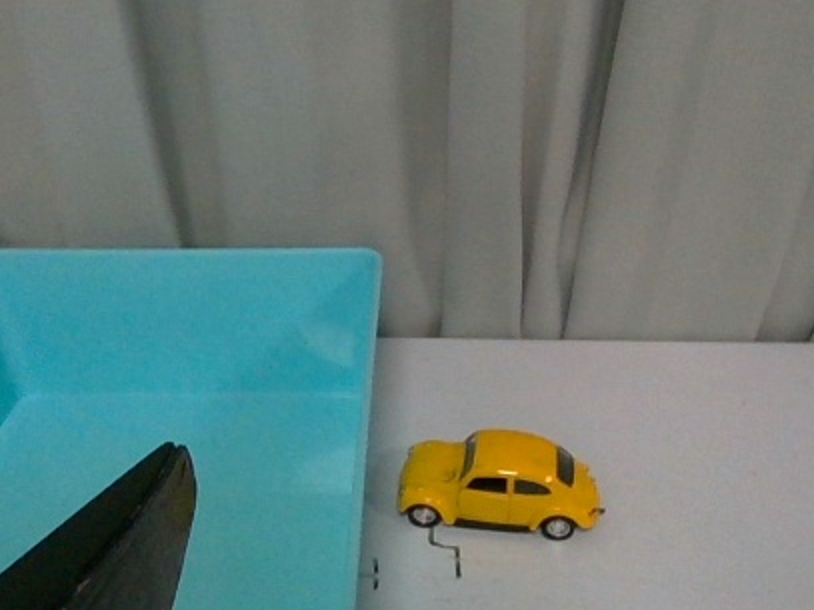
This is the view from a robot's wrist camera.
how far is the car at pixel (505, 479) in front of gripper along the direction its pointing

Looking down the gripper's axis, the fingertips are behind the car at pixel (505, 479) by 21.4 centimetres.

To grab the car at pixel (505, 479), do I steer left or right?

In this image, the car at pixel (505, 479) sits on the gripper's right.

